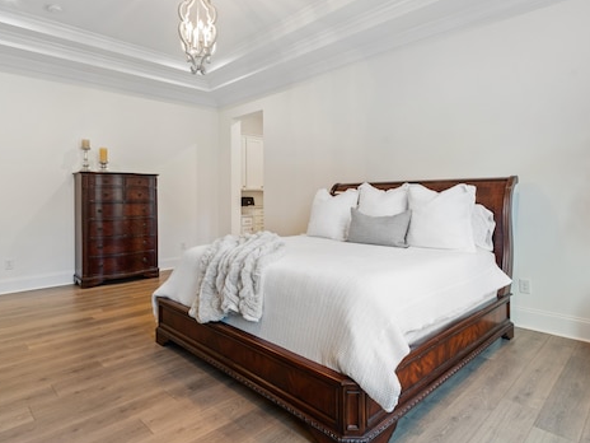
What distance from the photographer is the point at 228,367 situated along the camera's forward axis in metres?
2.07

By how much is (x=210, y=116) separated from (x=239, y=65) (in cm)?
140

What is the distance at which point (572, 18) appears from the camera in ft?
8.59

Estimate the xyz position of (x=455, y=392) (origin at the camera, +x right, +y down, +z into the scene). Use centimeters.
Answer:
(87, 92, 202)

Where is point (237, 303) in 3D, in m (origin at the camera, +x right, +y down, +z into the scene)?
(-0.32, 0.44, 1.97)

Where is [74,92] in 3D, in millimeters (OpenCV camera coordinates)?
(-2769, -1622, 4336)

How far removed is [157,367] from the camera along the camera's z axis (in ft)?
7.52

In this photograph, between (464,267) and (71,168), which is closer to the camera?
(464,267)

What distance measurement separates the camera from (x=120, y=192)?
439 centimetres

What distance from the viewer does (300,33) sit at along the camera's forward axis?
3713 mm

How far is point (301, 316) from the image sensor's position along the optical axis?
173 cm

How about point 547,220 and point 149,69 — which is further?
point 149,69

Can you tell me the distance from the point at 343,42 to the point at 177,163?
306 cm

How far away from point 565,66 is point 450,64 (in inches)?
33.7

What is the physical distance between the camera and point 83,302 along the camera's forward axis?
3.65 m

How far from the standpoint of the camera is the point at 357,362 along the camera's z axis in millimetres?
1450

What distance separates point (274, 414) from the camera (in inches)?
71.5

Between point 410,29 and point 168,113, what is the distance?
11.7ft

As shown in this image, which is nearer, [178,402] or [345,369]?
[345,369]

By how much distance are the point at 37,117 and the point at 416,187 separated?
4.31 metres

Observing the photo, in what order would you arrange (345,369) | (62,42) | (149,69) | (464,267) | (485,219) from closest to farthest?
(345,369) → (464,267) → (485,219) → (62,42) → (149,69)

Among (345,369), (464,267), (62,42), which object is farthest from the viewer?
(62,42)

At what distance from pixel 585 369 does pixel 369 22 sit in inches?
124
